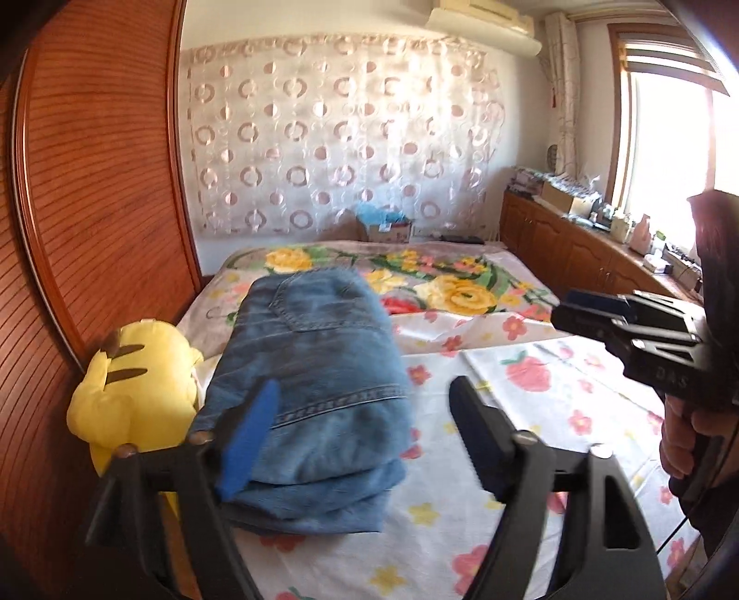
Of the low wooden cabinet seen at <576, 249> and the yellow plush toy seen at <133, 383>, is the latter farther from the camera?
no

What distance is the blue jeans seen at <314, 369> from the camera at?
around 0.7 feet

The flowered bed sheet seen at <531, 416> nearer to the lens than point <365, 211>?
yes

